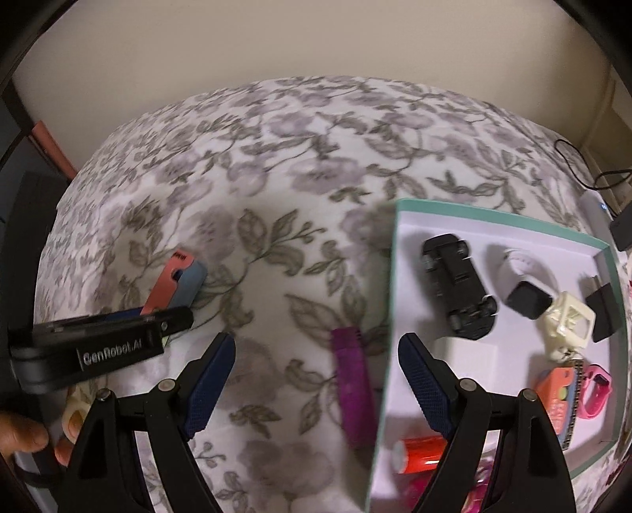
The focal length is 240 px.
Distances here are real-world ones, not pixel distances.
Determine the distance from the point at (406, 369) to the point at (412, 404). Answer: 5.3 cm
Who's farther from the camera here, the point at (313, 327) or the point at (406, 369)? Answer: the point at (313, 327)
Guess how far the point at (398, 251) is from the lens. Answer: 17.2 cm
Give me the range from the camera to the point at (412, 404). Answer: 12.8 cm
